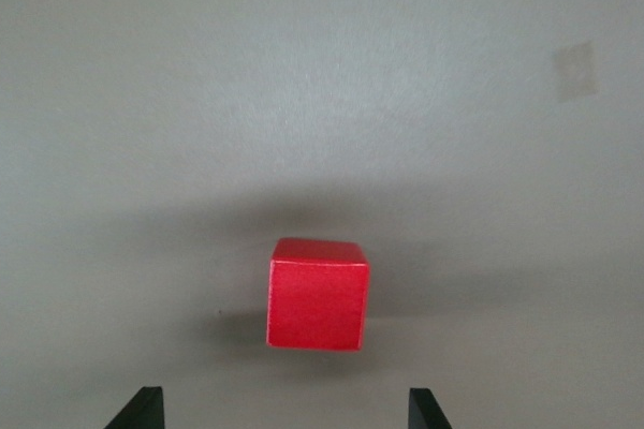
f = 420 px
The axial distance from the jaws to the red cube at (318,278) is 5 centimeters.
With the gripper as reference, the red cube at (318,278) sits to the right.
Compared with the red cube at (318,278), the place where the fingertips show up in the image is lower.
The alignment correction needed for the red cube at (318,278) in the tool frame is 1 centimeter to the right and 4 centimeters up.
